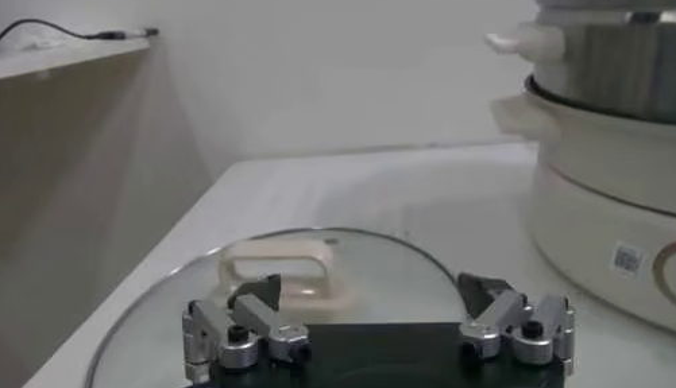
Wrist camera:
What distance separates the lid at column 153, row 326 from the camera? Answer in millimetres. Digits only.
360

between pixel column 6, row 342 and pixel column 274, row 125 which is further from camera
pixel column 6, row 342

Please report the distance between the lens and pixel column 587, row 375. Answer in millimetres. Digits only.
273

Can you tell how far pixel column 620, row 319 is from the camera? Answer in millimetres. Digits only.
309

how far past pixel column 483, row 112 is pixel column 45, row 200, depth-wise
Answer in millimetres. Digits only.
131

